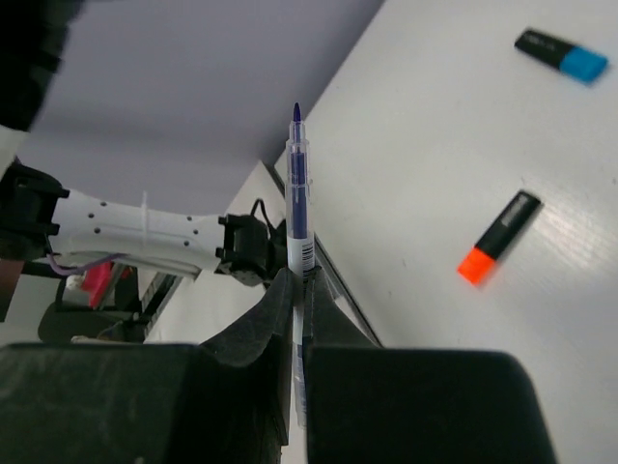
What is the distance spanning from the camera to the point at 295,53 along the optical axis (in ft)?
2.307

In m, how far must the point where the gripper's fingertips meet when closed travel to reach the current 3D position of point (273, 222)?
0.557

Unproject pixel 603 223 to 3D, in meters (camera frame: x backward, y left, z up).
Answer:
(-0.325, -0.248, 0.005)

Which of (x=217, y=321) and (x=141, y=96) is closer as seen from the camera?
(x=141, y=96)

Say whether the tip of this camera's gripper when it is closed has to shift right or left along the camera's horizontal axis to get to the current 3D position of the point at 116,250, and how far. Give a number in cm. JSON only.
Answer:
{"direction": "left", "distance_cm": 23.9}

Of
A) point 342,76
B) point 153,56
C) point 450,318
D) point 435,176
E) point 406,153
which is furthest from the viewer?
point 342,76

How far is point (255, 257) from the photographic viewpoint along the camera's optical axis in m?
0.509

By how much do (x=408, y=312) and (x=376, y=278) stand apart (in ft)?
0.221

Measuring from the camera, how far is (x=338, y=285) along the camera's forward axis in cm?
53.7

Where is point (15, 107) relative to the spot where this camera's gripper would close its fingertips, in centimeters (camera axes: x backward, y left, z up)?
(-9.3, 18.9, 9.7)

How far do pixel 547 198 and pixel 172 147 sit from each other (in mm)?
628

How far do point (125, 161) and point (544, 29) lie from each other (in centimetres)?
68.3

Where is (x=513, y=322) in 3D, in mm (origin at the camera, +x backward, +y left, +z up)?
(-356, -185, -88)

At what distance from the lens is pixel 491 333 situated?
367 millimetres

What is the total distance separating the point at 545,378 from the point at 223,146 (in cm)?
65.1

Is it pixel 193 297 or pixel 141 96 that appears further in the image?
pixel 193 297

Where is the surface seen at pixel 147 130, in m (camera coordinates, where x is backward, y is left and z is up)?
(-0.685, 0.310, 0.179)

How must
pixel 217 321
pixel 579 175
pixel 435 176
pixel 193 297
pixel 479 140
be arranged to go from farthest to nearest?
pixel 193 297
pixel 217 321
pixel 435 176
pixel 479 140
pixel 579 175

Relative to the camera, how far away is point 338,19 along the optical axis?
69.4 centimetres

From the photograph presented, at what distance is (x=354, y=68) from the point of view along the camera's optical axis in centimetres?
66.6

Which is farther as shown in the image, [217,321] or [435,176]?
[217,321]

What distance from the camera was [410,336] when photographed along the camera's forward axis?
0.432m

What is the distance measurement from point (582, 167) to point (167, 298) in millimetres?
925

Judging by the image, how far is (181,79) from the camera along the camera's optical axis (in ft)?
2.152

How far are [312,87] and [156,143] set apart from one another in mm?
318

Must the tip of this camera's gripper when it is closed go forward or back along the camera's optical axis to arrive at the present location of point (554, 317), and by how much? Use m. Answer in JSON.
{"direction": "forward", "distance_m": 0.182}

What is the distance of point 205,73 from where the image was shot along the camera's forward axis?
0.665 m
